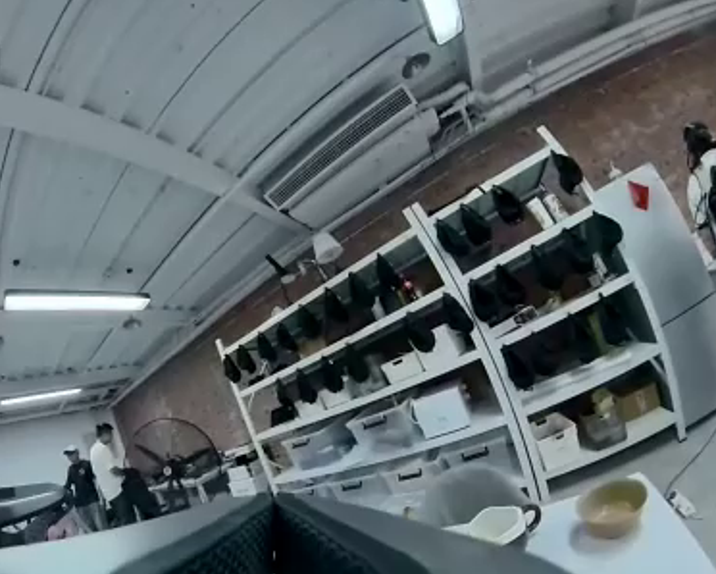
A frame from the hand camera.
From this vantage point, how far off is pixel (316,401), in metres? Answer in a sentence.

Pixel (316,401) sits 2.43 m from the camera.

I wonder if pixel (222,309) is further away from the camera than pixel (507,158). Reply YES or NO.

YES

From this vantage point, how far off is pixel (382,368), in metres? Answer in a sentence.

The image puts pixel (382,368) at a depth of 2.20 m.

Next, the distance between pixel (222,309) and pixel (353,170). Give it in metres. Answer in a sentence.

In the real scene, pixel (222,309) and pixel (353,170) are separated by 2.76 m, point to point.

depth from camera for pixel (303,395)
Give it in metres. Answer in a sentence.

The estimated depth of pixel (303,395) from the camera is 2.37 m.

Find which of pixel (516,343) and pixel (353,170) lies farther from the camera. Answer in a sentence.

Of the pair pixel (516,343) and pixel (353,170), the one farther out is pixel (353,170).

